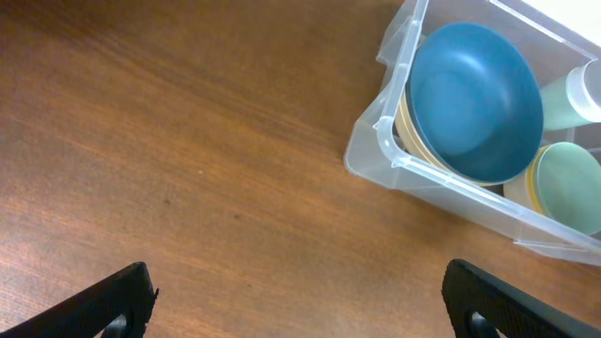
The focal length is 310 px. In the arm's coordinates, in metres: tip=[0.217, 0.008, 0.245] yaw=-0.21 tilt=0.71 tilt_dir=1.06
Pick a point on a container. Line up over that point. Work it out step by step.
Container: pixel (377, 160)
Where the gripper would land: (242, 246)
Offset right in the picture ~ 0.128 m
Offset up in the picture ~ 0.090 m
Picture right, in the arm's axes = (cos(yaw), sin(yaw)) = (cos(-0.21), sin(-0.21)) = (0.978, -0.208)
Picture up, in the arm's axes = (-sin(yaw), cos(yaw)) = (0.208, 0.978)
Move = offset right * picture right + offset up * picture up = 0.128 * (0.978, -0.208) + 0.090 * (0.208, 0.978) = (0.144, 0.061) m
Target = tip + move = (0.217, 0.008) + (0.144, 0.061) = (0.361, 0.069) m
Distance to move = sqrt(0.144**2 + 0.061**2) = 0.156 m
Lined up to begin with (within 0.02 m)? 0.156 >= 0.02, so no
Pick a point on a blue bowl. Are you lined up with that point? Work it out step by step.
Blue bowl: pixel (474, 93)
Where the gripper would land: (242, 246)
Offset right in the picture ~ 0.305 m
Offset up in the picture ~ 0.208 m
Picture right, in the arm's axes = (cos(yaw), sin(yaw)) = (cos(-0.21), sin(-0.21)) = (0.978, -0.208)
Picture up, in the arm's axes = (-sin(yaw), cos(yaw)) = (0.208, 0.978)
Move = offset right * picture right + offset up * picture up = 0.305 * (0.978, -0.208) + 0.208 * (0.208, 0.978) = (0.342, 0.140) m
Target = tip + move = (0.217, 0.008) + (0.342, 0.140) = (0.559, 0.148) m
Distance to move = sqrt(0.342**2 + 0.140**2) = 0.370 m
Lined up (within 0.02 m)? 0.370 >= 0.02, so no
